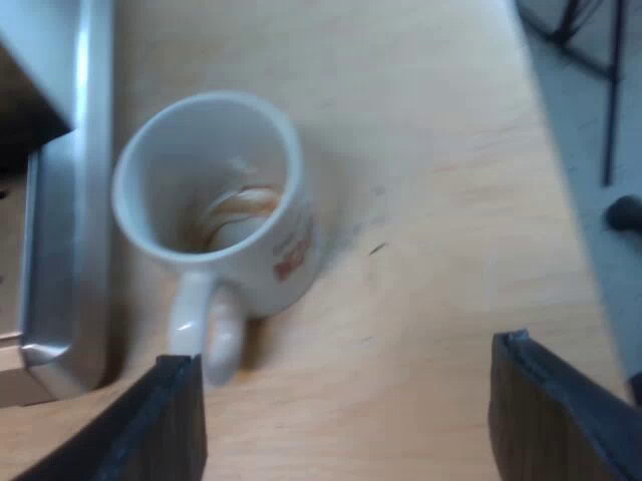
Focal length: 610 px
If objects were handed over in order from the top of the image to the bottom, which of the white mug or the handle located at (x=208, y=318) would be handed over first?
the white mug
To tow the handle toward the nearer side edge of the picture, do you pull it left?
yes
